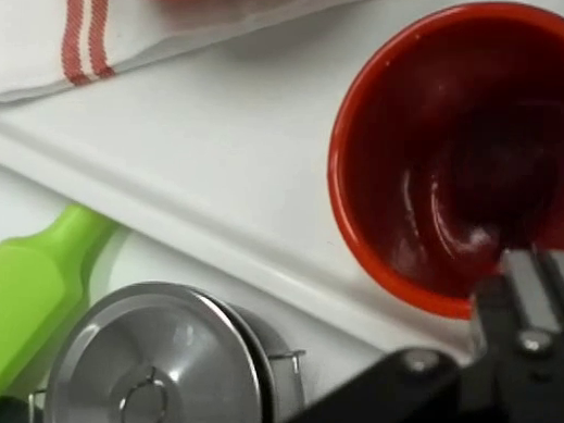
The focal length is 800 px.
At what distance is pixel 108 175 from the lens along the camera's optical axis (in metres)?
0.376

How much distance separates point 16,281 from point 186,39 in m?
0.127

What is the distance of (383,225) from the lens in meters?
0.255

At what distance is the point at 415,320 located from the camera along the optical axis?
0.288 meters

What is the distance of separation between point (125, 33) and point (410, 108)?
0.167 metres

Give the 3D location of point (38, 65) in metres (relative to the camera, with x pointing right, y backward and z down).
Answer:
(-0.114, -0.401, -0.069)

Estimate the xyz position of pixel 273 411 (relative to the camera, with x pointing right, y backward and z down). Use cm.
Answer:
(-0.3, -30.2, 7.5)

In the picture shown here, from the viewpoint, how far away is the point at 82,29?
0.391m

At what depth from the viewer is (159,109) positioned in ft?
1.222

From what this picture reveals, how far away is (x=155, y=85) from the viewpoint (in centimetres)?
37.5

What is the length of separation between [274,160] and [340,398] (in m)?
0.233

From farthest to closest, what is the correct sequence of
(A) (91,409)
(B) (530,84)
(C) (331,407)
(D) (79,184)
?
(D) (79,184)
(A) (91,409)
(B) (530,84)
(C) (331,407)

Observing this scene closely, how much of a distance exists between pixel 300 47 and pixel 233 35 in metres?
0.033

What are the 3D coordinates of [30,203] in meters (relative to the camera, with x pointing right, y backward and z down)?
(-0.118, -0.400, -0.004)

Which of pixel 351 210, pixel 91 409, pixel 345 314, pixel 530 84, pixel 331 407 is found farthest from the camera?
pixel 91 409

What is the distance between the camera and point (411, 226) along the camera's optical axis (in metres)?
0.277

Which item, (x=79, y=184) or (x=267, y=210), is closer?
(x=267, y=210)

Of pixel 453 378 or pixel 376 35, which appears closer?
pixel 453 378

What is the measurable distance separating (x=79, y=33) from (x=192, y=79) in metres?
0.065

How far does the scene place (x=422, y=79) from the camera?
0.256 m

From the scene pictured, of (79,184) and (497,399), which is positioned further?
(79,184)

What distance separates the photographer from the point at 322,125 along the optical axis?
1.089ft

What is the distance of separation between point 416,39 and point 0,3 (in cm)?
25.8
